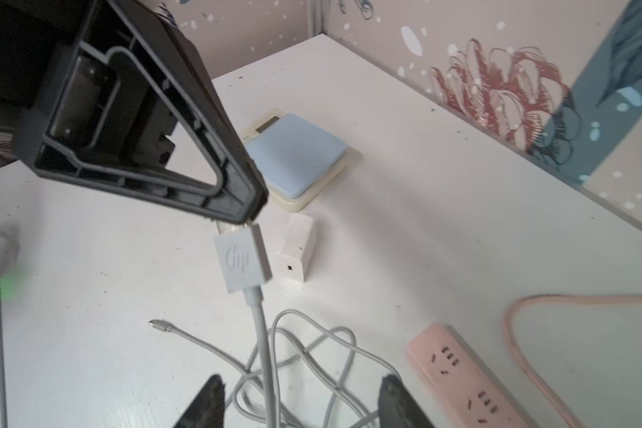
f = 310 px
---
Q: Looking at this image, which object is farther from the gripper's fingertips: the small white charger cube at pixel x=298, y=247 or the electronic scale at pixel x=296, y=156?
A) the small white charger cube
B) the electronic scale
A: B)
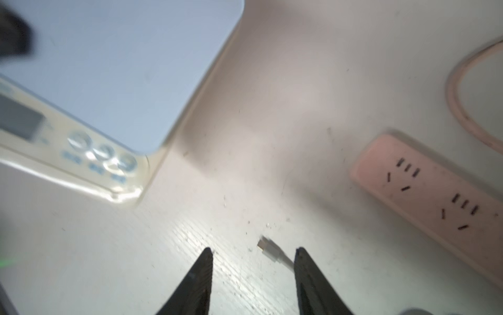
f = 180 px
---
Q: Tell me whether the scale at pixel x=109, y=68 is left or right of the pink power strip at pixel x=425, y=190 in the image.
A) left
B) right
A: A)
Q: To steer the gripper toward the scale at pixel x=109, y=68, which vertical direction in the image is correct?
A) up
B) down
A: A)
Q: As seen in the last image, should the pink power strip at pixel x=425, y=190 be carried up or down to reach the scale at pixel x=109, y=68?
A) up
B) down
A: A)
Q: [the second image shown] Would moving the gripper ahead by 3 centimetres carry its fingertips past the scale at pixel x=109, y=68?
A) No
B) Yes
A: A)
